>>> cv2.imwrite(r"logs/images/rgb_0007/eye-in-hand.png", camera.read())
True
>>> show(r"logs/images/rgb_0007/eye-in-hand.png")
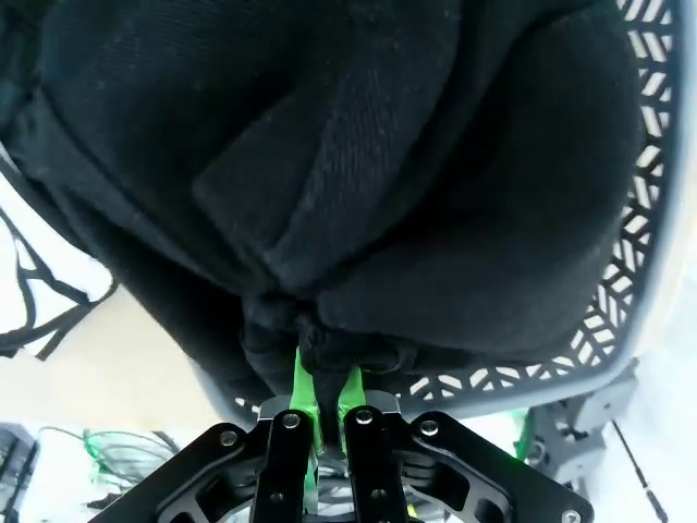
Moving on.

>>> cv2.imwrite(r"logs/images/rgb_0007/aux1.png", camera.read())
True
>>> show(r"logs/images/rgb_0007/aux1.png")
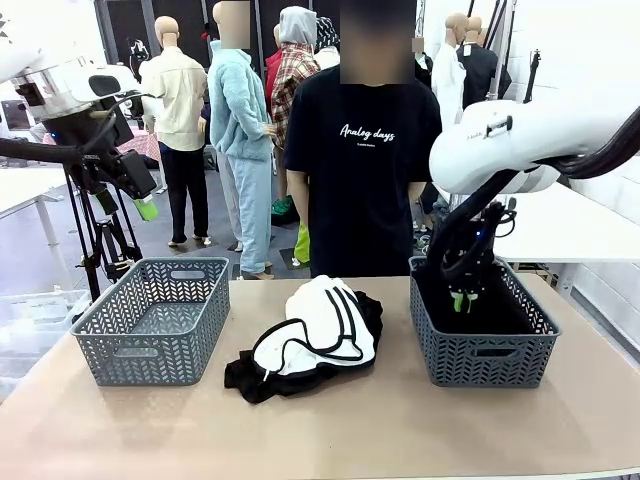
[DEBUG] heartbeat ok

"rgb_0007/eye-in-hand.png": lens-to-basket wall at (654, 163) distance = 13.6 cm
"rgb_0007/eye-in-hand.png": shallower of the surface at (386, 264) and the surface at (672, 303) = The surface at (386, 264)
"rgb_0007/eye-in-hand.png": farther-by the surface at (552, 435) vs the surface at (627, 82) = 156.7 cm
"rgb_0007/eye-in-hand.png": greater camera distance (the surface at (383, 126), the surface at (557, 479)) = The surface at (557, 479)
